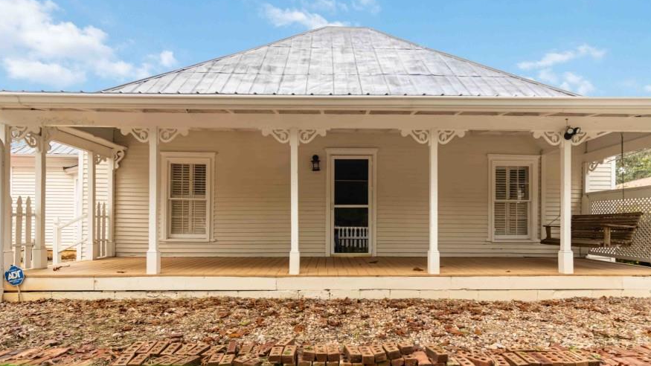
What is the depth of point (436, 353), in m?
3.33
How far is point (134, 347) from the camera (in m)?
3.70
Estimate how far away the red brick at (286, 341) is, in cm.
393.8
